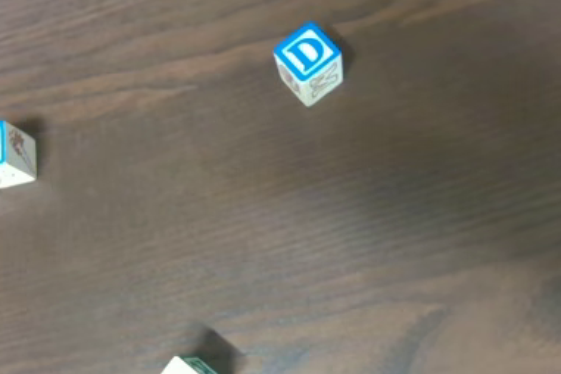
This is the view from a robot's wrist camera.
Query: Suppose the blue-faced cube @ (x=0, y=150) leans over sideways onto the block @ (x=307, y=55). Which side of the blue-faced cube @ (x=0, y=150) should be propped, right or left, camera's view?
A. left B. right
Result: B.
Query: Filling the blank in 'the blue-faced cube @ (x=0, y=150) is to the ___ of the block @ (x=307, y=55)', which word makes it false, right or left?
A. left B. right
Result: B.
